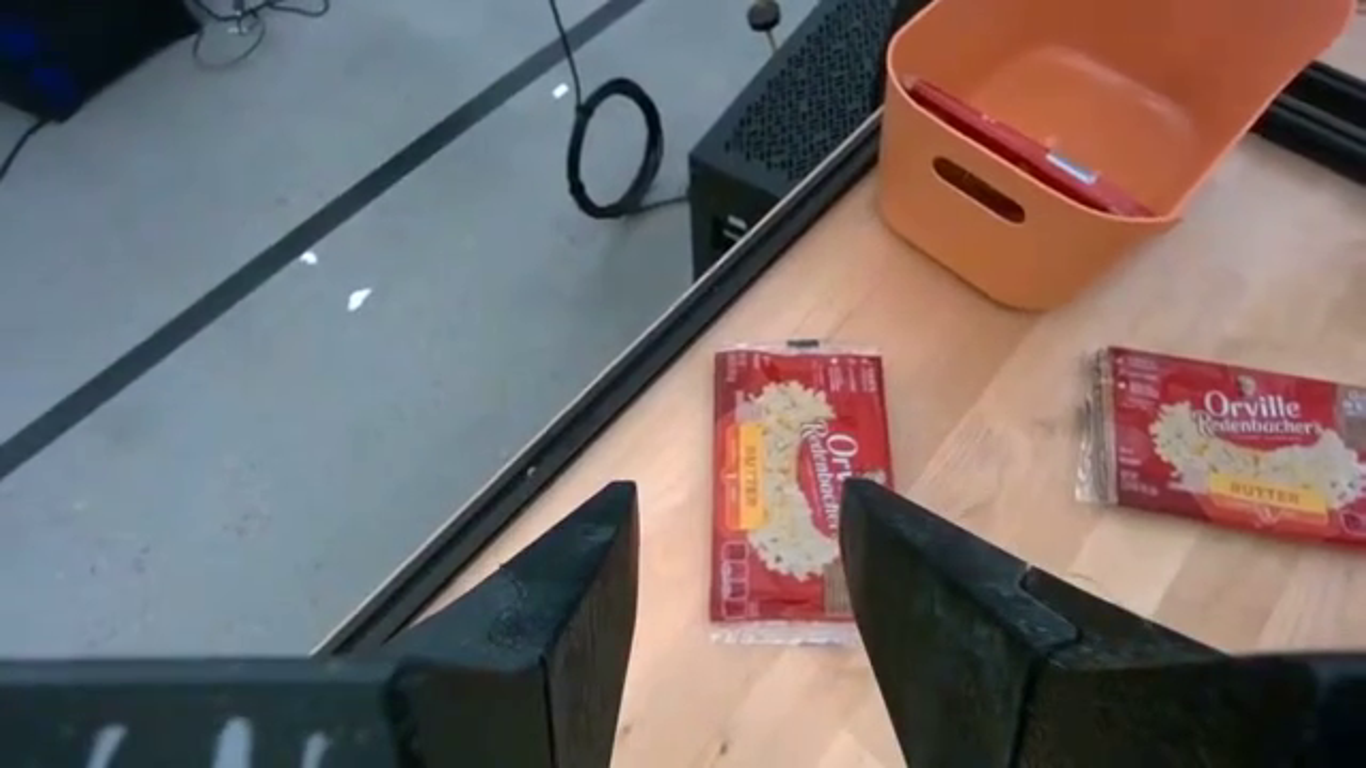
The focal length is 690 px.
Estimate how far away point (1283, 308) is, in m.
0.45
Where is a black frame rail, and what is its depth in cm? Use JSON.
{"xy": [1311, 120], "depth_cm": 49.6}
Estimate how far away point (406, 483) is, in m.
1.30
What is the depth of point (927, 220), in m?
0.44
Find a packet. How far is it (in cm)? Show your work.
Location: (799, 387)
Edges: (797, 643), (805, 342)
Apparent span = √((805 - 797)² + (643 - 342)²) = 301 px
Real span ≈ 17.6 cm
Depth = focal length × real span / apparent span = 690 × 17.6 / 301 = 40.3 cm
